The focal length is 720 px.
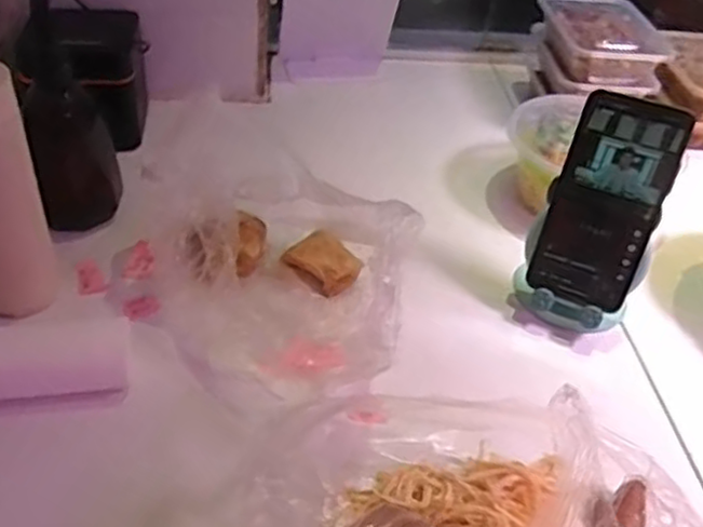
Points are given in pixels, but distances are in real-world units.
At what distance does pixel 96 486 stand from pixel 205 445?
7.5cm

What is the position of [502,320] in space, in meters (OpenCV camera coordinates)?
(0.127, 0.048, 0.616)

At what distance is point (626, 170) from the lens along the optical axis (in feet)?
1.857

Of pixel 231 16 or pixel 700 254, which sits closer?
pixel 700 254

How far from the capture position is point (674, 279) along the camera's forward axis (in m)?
0.691

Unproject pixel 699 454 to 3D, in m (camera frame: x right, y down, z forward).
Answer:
(0.253, 0.139, 0.536)

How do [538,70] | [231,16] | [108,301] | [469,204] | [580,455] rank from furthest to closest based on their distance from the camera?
1. [538,70]
2. [231,16]
3. [469,204]
4. [108,301]
5. [580,455]

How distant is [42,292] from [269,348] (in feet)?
0.656

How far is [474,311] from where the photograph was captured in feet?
2.018

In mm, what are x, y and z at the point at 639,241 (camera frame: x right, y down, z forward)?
(224, -17, 574)

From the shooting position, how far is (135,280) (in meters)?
0.620

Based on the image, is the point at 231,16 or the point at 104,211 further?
the point at 231,16

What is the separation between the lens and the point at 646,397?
57.4 centimetres

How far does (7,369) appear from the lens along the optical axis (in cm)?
49.6

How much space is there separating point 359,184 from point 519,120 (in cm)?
17.6

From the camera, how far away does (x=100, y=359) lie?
1.702ft

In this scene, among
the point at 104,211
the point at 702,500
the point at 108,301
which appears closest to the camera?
the point at 702,500

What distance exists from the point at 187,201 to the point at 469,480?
0.304 meters

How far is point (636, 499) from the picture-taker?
0.992 ft

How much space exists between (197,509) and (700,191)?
0.636m

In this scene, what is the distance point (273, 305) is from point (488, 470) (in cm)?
20.9

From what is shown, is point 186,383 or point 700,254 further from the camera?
point 700,254

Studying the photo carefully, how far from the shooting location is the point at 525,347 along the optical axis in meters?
0.594
